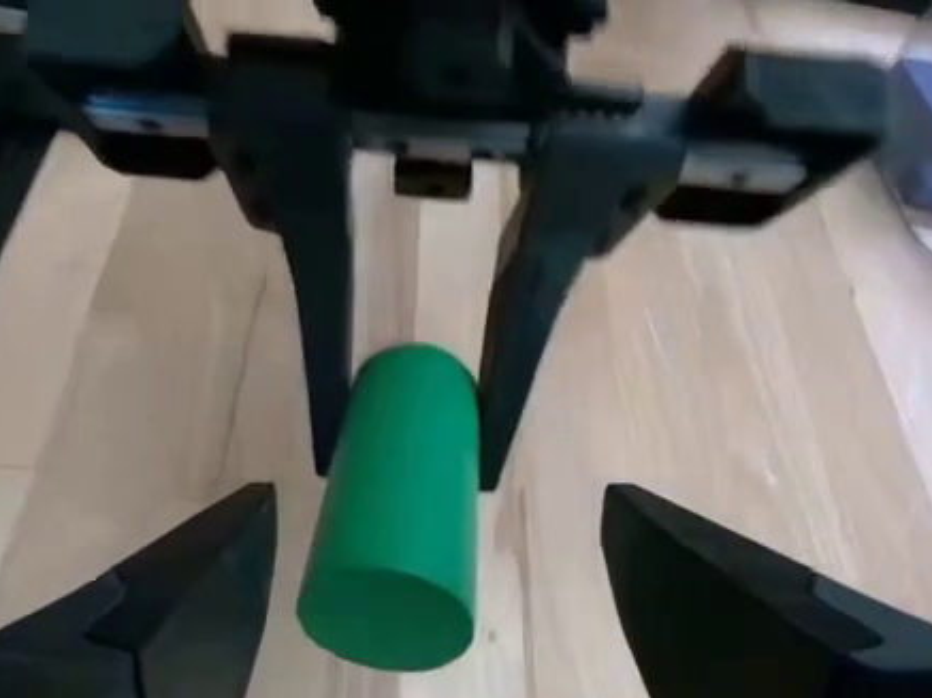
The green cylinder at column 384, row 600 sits 1.7 centimetres from the gripper's fingertips.
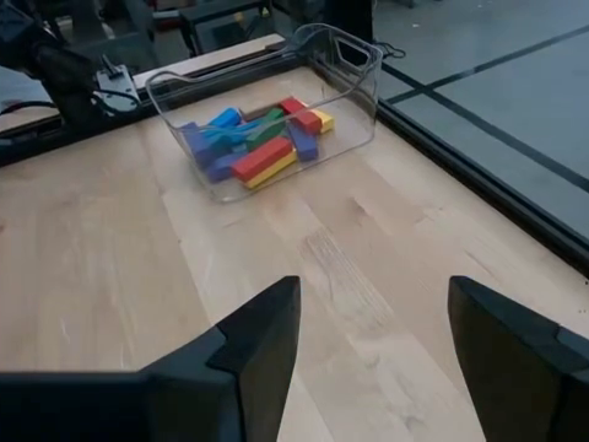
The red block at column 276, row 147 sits 38.8 centimetres from the gripper's fingertips.
